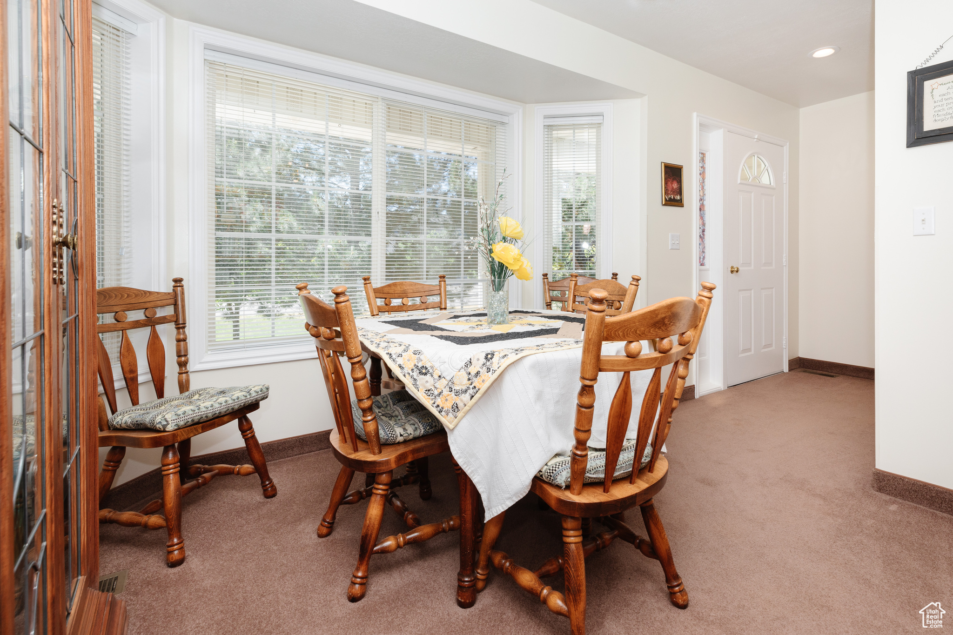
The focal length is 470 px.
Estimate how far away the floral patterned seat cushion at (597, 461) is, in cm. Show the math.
Opposite edges: (536, 475), (651, 449)
Real span ≈ 30.3 cm
Span in pixels = sqrt((651 - 536)^2 + (475 - 449)^2) = 118 px
Depth = focal length * real span / span in pixels = 470 * 30.3 / 118 = 120.7 cm
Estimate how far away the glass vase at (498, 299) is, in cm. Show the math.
Opposite edges: (494, 280), (495, 324)
Real span ≈ 18.1 cm
Span in pixels = sqrt((495 - 494)^2 + (324 - 280)^2) = 44 px
Depth = focal length * real span / span in pixels = 470 * 18.1 / 44 = 193.3 cm
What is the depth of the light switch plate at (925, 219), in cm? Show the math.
Opposite edges: (924, 207), (924, 235)
Real span ≈ 12.1 cm
Span in pixels = 235 - 207 = 28 px
Depth = focal length * real span / span in pixels = 470 * 12.1 / 28 = 203.1 cm
